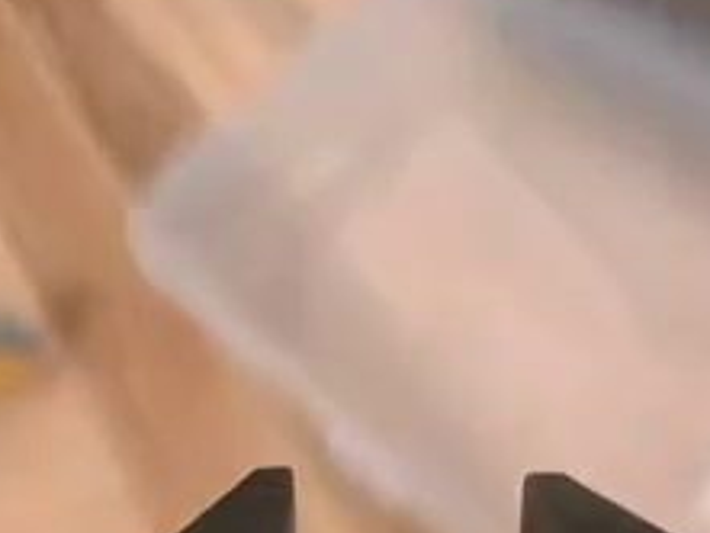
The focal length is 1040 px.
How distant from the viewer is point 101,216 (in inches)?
13.31

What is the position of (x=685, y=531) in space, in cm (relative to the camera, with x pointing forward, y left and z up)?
(23.7, -7.5, -6.1)

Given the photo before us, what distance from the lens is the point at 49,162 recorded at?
0.36 m

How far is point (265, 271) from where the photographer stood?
0.30 meters

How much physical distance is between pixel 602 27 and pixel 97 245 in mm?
165

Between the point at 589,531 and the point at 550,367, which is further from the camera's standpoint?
the point at 550,367

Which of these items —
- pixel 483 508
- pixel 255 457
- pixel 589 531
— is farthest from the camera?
pixel 255 457

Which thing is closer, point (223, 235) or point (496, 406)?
point (496, 406)

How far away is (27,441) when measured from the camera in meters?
0.30

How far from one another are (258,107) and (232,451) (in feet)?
0.41

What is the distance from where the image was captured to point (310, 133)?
31.4 cm

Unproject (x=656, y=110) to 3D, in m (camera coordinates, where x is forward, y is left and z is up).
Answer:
(0.286, -0.081, 0.041)

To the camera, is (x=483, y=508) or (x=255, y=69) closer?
(x=483, y=508)

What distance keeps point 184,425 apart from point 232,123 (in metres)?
0.11

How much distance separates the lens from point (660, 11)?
1.066ft

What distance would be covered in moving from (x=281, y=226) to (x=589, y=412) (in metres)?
0.11

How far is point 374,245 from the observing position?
30.1 centimetres

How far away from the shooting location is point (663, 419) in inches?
9.99

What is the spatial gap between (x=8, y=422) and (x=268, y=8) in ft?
0.56

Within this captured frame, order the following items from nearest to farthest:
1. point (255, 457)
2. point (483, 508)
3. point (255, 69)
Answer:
point (483, 508) → point (255, 457) → point (255, 69)

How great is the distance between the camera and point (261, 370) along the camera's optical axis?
0.29 metres

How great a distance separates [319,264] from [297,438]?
53mm

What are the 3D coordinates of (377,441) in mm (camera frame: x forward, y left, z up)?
(268, -6, -46)
